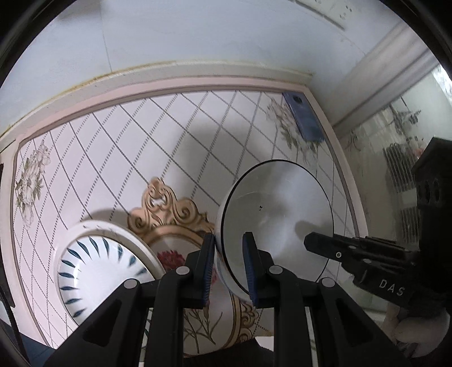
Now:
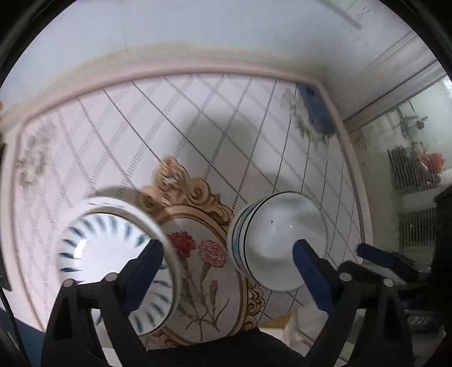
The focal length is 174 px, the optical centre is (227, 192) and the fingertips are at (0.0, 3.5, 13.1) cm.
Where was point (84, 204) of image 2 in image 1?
[77, 227]
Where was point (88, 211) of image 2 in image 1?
[82, 233]
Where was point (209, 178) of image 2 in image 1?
[195, 197]
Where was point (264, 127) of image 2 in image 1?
[249, 140]
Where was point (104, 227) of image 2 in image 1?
[97, 249]
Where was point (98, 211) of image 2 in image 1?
[91, 234]
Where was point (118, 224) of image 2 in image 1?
[110, 246]
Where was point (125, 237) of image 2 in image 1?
[118, 258]
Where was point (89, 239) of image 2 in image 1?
[84, 261]
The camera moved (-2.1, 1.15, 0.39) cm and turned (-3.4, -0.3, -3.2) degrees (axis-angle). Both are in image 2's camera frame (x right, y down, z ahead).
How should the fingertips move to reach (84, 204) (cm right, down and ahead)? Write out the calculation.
Same point in image 1: (77, 227)
Lens distortion: too large to triangulate
Estimated depth ≈ 18.7 cm
Right of the camera ≈ -20.7 cm
Down from the camera ≈ 1.7 cm
Offset = (right, down, depth) - fingertips = (-20.7, 1.7, 18.7) - (0.0, 3.5, 13.1) = (-20.7, -1.8, 5.6) cm
Between the fingers? no
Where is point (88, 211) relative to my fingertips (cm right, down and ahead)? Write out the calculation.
Same point in image 1: (82, 233)
Lens distortion: too large to triangulate
Estimated depth ≈ 18.5 cm
Right of the camera ≈ -19.4 cm
Down from the camera ≈ 2.6 cm
Offset = (right, down, depth) - fingertips = (-19.4, 2.6, 18.5) - (0.0, 3.5, 13.1) = (-19.4, -0.9, 5.4) cm
Between the fingers? no
